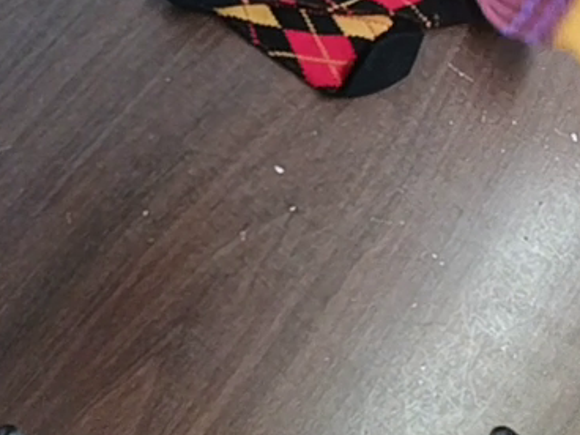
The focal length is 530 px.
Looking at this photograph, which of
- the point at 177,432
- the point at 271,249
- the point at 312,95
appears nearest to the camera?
the point at 177,432

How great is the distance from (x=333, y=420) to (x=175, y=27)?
0.227 meters

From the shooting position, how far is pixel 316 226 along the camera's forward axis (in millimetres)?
270

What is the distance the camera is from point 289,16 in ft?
0.944

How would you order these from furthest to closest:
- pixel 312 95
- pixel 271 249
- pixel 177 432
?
pixel 312 95
pixel 271 249
pixel 177 432

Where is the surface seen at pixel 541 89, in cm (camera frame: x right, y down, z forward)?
(16.5, -8.1, 31.4)

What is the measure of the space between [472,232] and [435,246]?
0.95 inches

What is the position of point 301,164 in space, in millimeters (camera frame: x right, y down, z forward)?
(6, -27, 276)

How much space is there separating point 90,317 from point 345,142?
0.524 ft

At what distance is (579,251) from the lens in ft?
0.957

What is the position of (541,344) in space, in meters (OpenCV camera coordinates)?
(0.143, 0.072, 0.274)

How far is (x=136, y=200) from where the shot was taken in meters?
0.259

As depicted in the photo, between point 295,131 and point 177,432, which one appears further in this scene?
point 295,131

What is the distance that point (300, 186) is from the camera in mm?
273

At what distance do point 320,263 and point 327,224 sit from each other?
0.067 ft

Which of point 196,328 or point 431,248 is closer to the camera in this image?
point 196,328

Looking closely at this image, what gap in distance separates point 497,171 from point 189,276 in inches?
7.19

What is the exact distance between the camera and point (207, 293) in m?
0.254

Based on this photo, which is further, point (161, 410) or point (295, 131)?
point (295, 131)

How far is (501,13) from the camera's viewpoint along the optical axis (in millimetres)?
304

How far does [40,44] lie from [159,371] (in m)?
0.192

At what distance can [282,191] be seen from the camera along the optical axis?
0.890 ft

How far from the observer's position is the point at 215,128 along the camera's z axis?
0.273 metres
